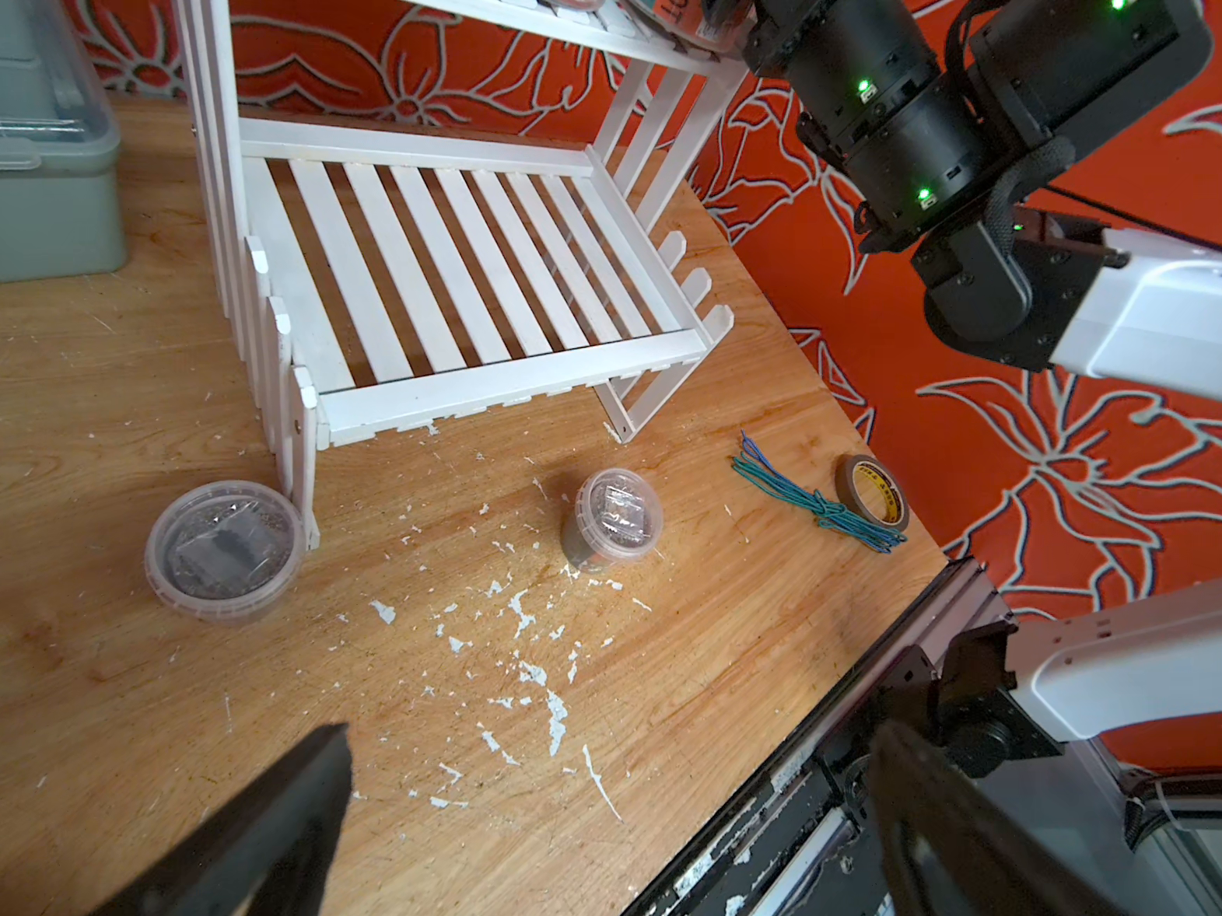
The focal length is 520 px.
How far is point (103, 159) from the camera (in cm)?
29.9
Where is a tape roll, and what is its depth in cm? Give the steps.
Position in the image: (857, 468)
Edge pixels: (841, 464), (906, 528)
Span in pixels = √((906 − 841)² + (528 − 464)²) = 91 px
Real span ≈ 10.4 cm
Depth = focal length × real span / span in pixels = 520 × 10.4 / 91 = 59.4 cm
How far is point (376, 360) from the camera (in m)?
0.289
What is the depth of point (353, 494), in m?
0.379
